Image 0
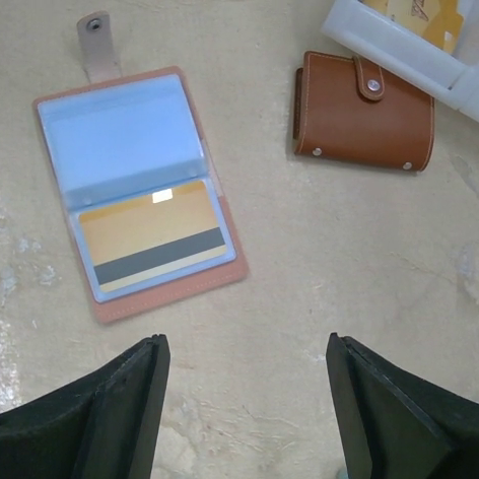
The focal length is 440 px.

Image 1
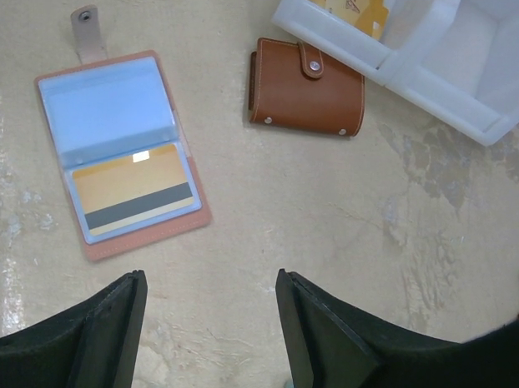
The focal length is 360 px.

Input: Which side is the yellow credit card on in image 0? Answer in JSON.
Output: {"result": "left"}
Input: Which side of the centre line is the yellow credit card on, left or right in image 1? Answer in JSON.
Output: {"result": "left"}
